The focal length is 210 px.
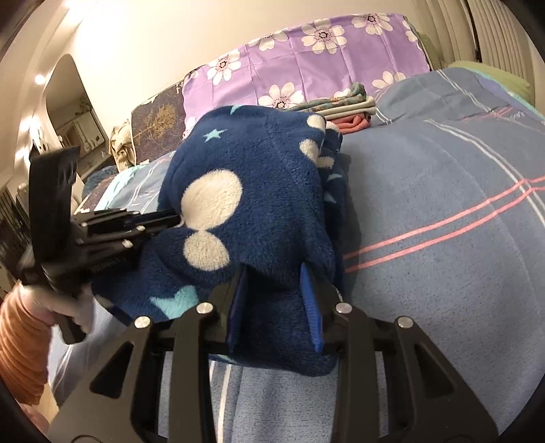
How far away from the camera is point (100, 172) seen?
1.08m

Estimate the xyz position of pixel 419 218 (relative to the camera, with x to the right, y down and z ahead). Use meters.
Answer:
(0.126, 0.001, 0.148)

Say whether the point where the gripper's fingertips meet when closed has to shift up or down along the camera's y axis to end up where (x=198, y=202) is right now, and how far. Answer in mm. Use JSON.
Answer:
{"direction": "up", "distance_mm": 47}

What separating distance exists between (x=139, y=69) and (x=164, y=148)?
0.77m

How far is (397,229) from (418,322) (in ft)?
0.27

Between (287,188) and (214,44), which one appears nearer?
(287,188)

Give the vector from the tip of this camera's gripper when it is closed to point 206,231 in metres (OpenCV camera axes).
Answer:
(-0.044, -0.027, 0.003)

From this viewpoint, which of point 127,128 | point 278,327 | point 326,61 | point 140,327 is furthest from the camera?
point 127,128

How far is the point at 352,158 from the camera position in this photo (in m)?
0.26

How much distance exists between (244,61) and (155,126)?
71.9 centimetres

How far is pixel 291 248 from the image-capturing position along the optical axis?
0.12m

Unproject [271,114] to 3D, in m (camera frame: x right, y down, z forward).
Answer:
(-0.002, -0.106, 0.200)

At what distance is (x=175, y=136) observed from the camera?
3.672 ft

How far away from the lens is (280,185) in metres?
0.14

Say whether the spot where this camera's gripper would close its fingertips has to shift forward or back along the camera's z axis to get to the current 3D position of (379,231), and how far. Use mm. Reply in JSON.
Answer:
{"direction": "forward", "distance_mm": 32}

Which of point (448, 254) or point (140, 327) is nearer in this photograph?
point (140, 327)

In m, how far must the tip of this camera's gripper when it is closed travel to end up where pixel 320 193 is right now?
0.06

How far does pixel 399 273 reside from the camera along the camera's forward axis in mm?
129

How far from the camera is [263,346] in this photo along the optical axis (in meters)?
0.09

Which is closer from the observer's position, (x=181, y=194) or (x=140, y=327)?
(x=140, y=327)

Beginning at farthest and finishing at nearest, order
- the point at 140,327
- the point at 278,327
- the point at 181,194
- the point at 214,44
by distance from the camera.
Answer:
the point at 214,44, the point at 181,194, the point at 278,327, the point at 140,327

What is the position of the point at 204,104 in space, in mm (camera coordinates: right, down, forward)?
(-392, -649, 1042)

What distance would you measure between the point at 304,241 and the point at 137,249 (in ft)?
0.41

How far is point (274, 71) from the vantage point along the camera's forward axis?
893 millimetres

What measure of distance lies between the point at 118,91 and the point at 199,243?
1.95m

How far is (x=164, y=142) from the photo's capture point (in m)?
1.15

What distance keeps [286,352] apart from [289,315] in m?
0.02
